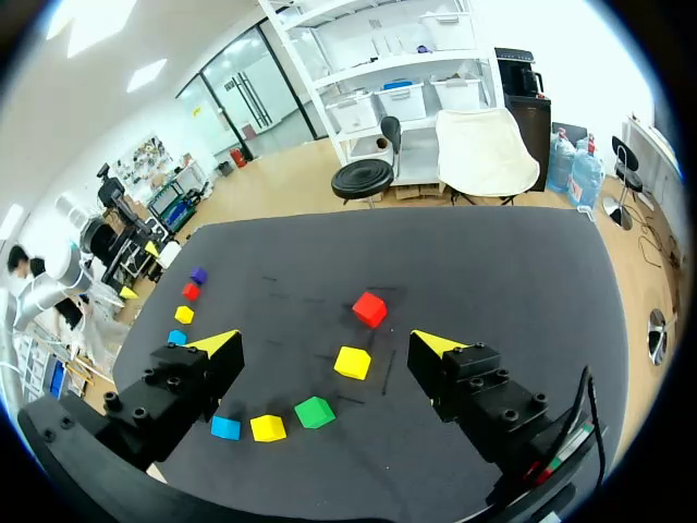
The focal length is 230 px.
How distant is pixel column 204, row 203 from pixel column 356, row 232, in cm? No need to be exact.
About 427 centimeters.

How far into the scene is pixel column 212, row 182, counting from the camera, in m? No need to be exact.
About 4.52 meters.

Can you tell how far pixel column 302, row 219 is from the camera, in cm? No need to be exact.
About 53 centimeters.

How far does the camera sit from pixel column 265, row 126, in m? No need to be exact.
About 3.66 meters.

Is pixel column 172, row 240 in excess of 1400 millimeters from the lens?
Yes.

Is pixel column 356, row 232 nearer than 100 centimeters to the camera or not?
Yes.

